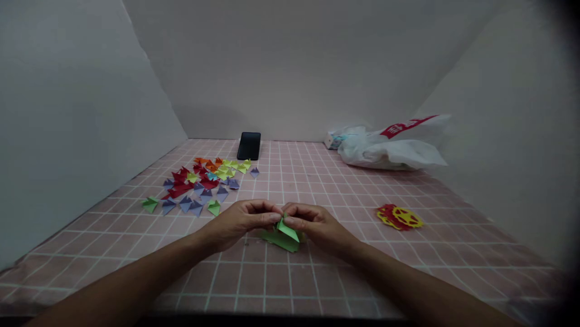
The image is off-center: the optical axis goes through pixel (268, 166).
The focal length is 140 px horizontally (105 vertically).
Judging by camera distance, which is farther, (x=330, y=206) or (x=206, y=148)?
(x=206, y=148)

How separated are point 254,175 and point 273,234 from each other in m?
0.22

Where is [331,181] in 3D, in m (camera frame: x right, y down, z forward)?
(0.192, 0.061, 0.428)

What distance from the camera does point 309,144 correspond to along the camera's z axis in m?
0.64

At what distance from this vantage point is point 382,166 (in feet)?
1.54

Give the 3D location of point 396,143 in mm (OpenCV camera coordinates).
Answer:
(377, -88, 414)

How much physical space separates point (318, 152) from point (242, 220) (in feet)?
1.60

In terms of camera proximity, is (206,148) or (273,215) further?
(206,148)

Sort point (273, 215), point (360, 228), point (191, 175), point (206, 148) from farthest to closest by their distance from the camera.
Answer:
point (206, 148)
point (191, 175)
point (360, 228)
point (273, 215)

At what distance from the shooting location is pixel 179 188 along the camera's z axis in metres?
0.38

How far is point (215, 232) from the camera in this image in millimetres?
188

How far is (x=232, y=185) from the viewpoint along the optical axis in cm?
38.9

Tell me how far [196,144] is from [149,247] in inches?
19.54

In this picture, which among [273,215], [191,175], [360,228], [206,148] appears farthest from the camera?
[206,148]

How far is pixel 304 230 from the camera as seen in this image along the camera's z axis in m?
0.21

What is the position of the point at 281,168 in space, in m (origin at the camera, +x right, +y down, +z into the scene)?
(0.045, 0.009, 0.482)

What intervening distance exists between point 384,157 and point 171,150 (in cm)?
76.2

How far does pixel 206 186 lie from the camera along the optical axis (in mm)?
391

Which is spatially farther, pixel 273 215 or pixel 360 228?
pixel 360 228

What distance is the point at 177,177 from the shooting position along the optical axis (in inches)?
16.19

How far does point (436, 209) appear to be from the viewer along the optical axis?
13.84 inches

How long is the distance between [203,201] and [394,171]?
623 millimetres

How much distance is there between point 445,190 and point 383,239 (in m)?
0.33
